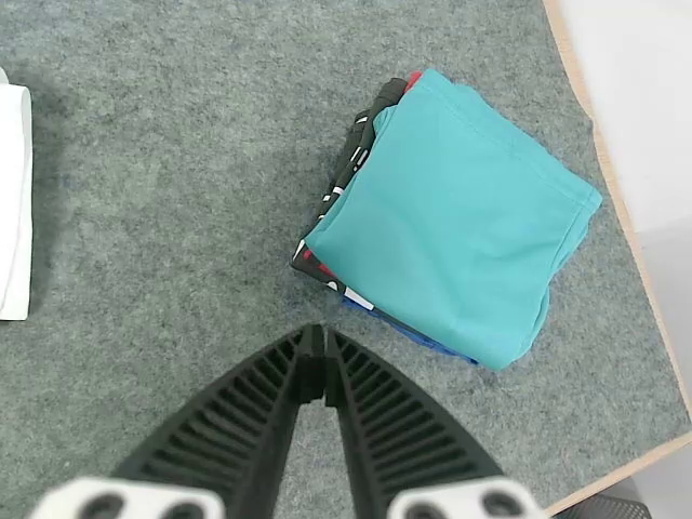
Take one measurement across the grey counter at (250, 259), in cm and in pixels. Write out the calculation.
Real span ≈ 48.0 cm
Opposite edges: (34, 259), (633, 259)
Apparent span = 633 − 34 = 599 px
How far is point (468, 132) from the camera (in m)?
0.327
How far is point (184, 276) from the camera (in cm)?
30.7
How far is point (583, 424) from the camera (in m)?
0.397
